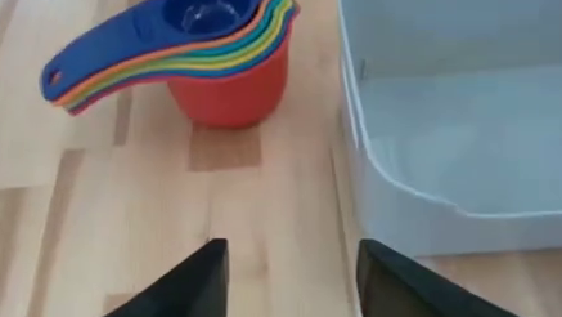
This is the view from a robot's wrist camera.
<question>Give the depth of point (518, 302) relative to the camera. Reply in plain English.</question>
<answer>The depth of point (518, 302) is 8.2 inches.</answer>
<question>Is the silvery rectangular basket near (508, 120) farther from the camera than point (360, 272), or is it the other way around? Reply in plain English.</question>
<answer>Looking at the silvery rectangular basket near (508, 120) and point (360, 272), the one further back is the silvery rectangular basket near (508, 120).</answer>
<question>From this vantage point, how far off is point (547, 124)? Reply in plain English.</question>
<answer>Point (547, 124) lies at roughly 10.4 inches from the camera.</answer>
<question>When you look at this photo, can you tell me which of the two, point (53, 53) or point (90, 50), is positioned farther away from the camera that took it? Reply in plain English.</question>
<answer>Looking at point (53, 53) and point (90, 50), the one further back is point (53, 53).</answer>
